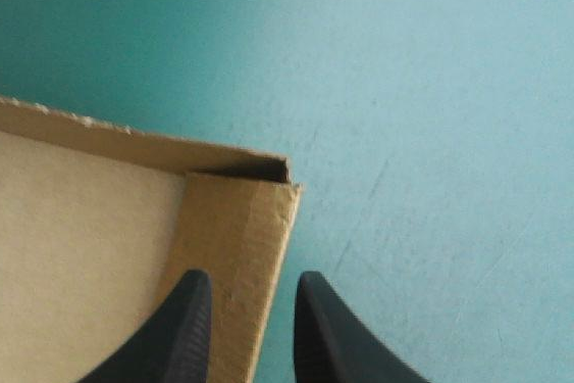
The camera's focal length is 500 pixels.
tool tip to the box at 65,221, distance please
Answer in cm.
18.3 cm

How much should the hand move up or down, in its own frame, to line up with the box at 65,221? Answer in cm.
down: 4.8 cm

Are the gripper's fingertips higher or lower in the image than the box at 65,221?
lower

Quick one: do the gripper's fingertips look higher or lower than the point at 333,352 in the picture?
higher

